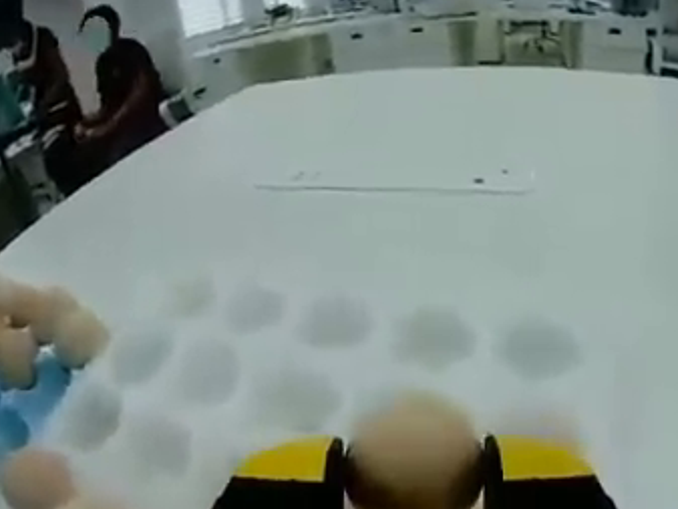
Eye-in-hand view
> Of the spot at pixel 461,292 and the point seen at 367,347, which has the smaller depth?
the point seen at 367,347
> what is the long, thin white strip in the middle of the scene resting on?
it's resting on the big white table.
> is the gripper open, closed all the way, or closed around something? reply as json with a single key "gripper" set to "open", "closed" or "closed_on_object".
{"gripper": "closed_on_object"}
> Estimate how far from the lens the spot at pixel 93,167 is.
181.2 cm
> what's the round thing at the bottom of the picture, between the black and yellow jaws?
it's a blurry, light brown rounded object that looks like an egg.
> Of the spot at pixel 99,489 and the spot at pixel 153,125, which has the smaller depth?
the spot at pixel 99,489
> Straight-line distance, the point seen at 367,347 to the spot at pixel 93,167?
206.8 cm
